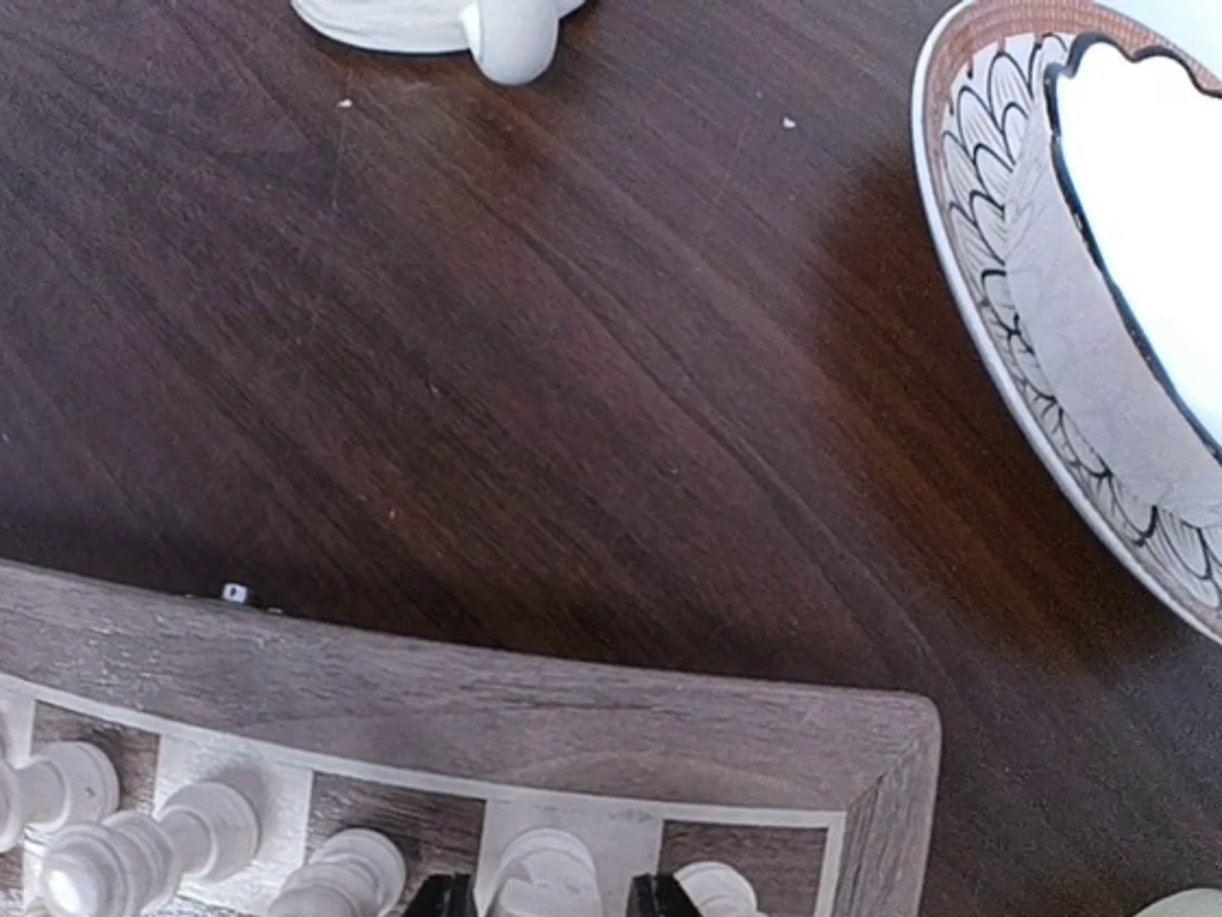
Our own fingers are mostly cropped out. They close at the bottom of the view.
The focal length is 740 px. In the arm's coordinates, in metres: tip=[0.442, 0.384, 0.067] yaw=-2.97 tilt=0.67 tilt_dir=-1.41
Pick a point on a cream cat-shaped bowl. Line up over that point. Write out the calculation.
Cream cat-shaped bowl: pixel (510, 33)
Going straight down, the gripper lands at: (550, 912)
Error right in the image: about -0.006 m
Error up in the image: about 0.166 m
Image right, in the arm's axes = (cos(yaw), sin(yaw)) = (cos(-2.97), sin(-2.97)) = (-0.985, -0.171)
Image up, in the arm's axes = (-sin(yaw), cos(yaw)) = (0.171, -0.985)
Move = error right * image right + error up * image up = -0.006 * (-0.985, -0.171) + 0.166 * (0.171, -0.985) = (0.034, -0.162) m
Target = tip + move = (0.442, 0.384) + (0.034, -0.162) = (0.476, 0.222) m
Distance to move = sqrt(0.034^2 + (-0.162)^2) = 0.166 m
Lined up to begin with (within 0.02 m)? 0.166 >= 0.02, so no
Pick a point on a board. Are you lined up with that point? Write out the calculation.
Board: pixel (451, 750)
Going straight down, the gripper lands at: (550, 912)
Error right in the image: about -0.016 m
Error up in the image: about 0.022 m
Image right, in the arm's axes = (cos(yaw), sin(yaw)) = (cos(-2.97), sin(-2.97)) = (-0.985, -0.171)
Image up, in the arm's axes = (-sin(yaw), cos(yaw)) = (0.171, -0.985)
Move = error right * image right + error up * image up = -0.016 * (-0.985, -0.171) + 0.022 * (0.171, -0.985) = (0.020, -0.019) m
Target = tip + move = (0.442, 0.384) + (0.020, -0.019) = (0.462, 0.365) m
Distance to move = sqrt(0.020^2 + (-0.019)^2) = 0.028 m
Lined up (within 0.02 m)? 0.028 >= 0.02, so no
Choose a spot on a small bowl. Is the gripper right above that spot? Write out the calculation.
Small bowl: pixel (1116, 218)
Going straight down, the gripper lands at: (550, 912)
Error right in the image: about 0.123 m
Error up in the image: about 0.119 m
Image right, in the arm's axes = (cos(yaw), sin(yaw)) = (cos(-2.97), sin(-2.97)) = (-0.985, -0.171)
Image up, in the arm's axes = (-sin(yaw), cos(yaw)) = (0.171, -0.985)
Move = error right * image right + error up * image up = 0.123 * (-0.985, -0.171) + 0.119 * (0.171, -0.985) = (-0.101, -0.138) m
Target = tip + move = (0.442, 0.384) + (-0.101, -0.138) = (0.341, 0.246) m
Distance to move = sqrt((-0.101)^2 + (-0.138)^2) = 0.171 m
Lined up (within 0.02 m)? 0.171 >= 0.02, so no
